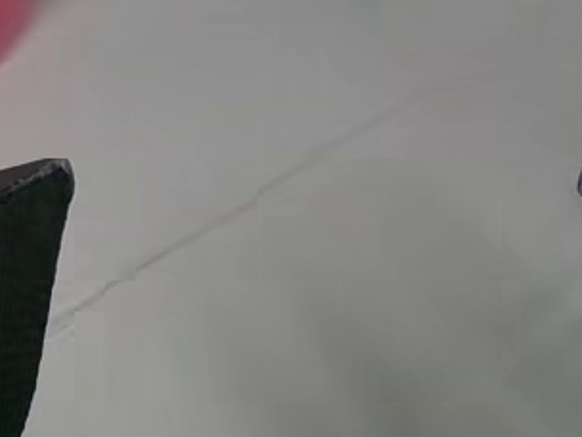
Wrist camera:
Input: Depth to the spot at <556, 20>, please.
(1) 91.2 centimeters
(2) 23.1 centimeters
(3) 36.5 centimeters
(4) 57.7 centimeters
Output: 3
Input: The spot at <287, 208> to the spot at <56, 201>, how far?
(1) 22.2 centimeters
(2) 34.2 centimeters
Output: 1
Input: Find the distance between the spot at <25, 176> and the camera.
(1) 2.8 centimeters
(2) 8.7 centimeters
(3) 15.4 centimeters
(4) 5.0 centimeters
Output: 2
